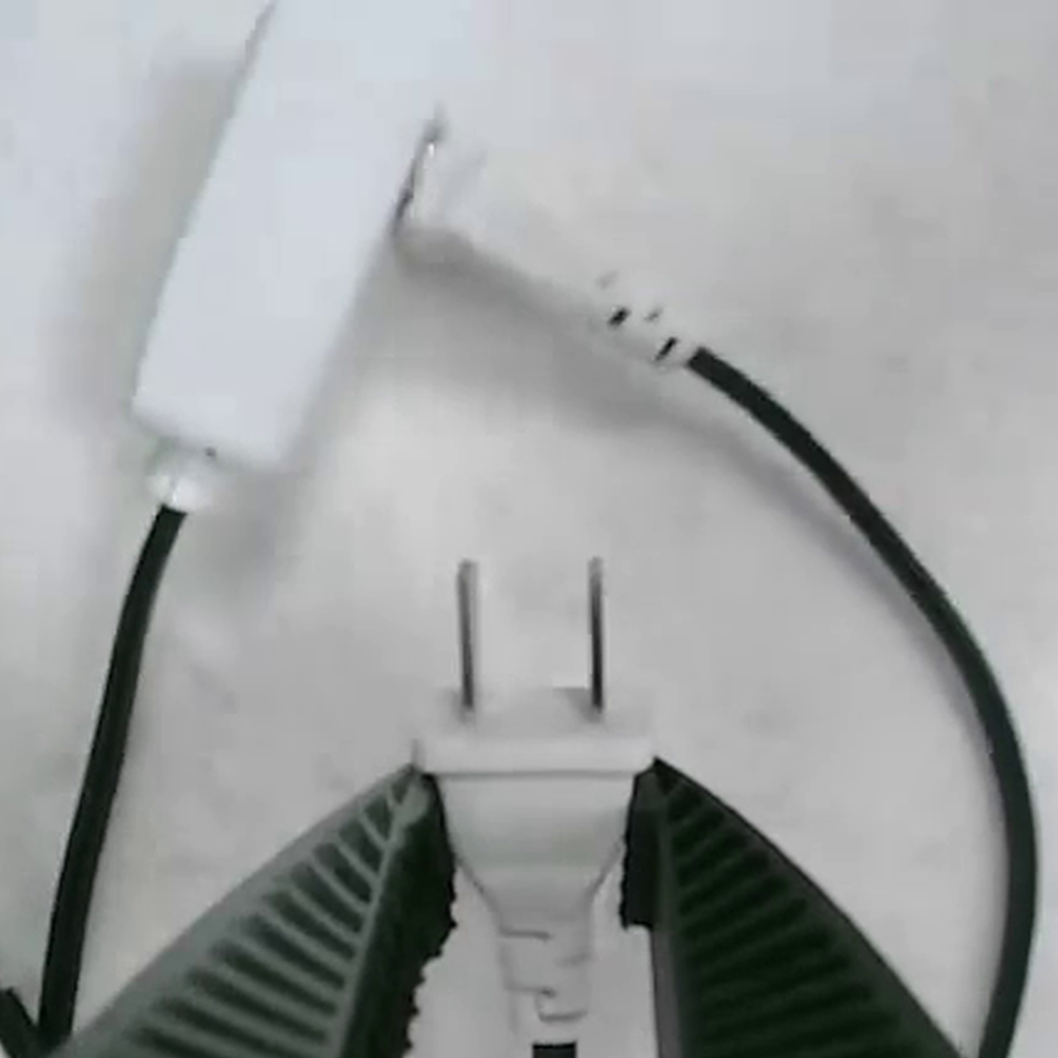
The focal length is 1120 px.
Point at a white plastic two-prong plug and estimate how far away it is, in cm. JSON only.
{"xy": [533, 766], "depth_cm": 11.9}
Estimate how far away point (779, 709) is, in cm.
16.1
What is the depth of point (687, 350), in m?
0.145
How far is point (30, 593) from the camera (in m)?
0.156
